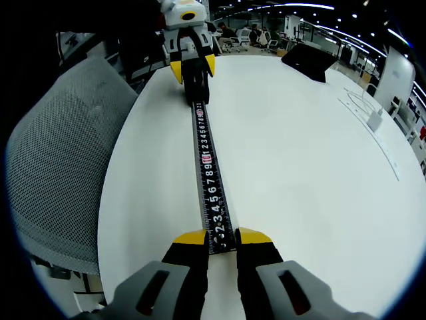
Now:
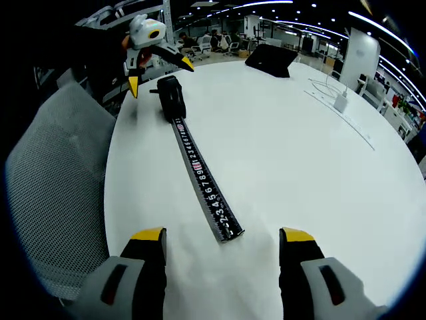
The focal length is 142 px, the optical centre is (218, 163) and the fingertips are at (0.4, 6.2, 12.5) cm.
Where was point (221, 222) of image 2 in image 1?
[215, 230]
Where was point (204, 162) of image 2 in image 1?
[216, 155]
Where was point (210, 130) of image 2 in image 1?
[231, 121]
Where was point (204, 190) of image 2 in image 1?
[207, 189]
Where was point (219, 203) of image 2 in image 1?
[219, 208]
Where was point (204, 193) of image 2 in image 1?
[206, 193]
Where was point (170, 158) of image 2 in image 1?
[182, 143]
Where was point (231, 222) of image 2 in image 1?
[227, 233]
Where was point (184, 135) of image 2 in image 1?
[202, 121]
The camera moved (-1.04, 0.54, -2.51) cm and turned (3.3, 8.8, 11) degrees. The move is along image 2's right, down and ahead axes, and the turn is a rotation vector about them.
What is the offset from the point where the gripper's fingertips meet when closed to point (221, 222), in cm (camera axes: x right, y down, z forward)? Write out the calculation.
Same point in image 1: (215, 230)
Lens distortion: small
Without the rotation = (215, 230) rotated by (-3.3, -8.8, -11) degrees = (207, 242)
Disparity in y = 242 − 222 = 20 px
Pixels from centre = 242 − 163 = 79 px
Depth = (focal length × move down − pixels from centre × move ahead) / disparity = (142 × 0.54 − 79 × (-2.51)) / 20 = (76.68 − (-198.29)) / 20 = 274.97 / 20 = 13.7 cm
Right of the camera ≈ 0.3 cm
Down from the camera ≈ 6.1 cm
Offset = (right, down, depth) − fingertips = (0.3, 6.1, 13.7) − (0.4, 6.2, 12.5) = (-0.1, -0.1, 1.2) cm
Between the fingers? maybe
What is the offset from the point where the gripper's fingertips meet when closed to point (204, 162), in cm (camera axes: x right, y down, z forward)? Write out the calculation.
Same point in image 1: (216, 155)
Lens distortion: too large to triangulate
Estimated depth ≈ 19.2 cm
Right of the camera = (x − centre x) × depth / focal length = (204 − 218) × 19.2 / 142 = -1.9 cm
Down from the camera = (y − centre y) × depth / focal length = (162 − 163) × 19.2 / 142 = -0.1 cm
Offset = (right, down, depth) − fingertips = (-1.9, -0.1, 19.2) − (0.4, 6.2, 12.5) = (-2.3, -6.3, 6.7) cm
Between the fingers? no
